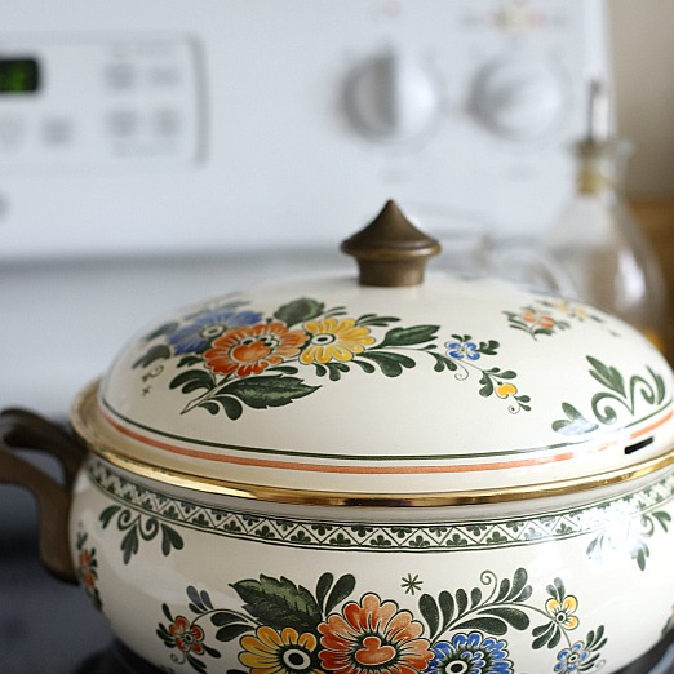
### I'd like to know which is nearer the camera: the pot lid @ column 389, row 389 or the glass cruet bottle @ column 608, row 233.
pot lid

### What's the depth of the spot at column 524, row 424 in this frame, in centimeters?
71.3

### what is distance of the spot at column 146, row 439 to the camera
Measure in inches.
29.0

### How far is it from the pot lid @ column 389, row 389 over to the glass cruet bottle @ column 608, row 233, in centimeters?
45.2

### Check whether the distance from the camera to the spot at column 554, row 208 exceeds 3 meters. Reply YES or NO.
NO

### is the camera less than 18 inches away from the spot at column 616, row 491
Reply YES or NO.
NO

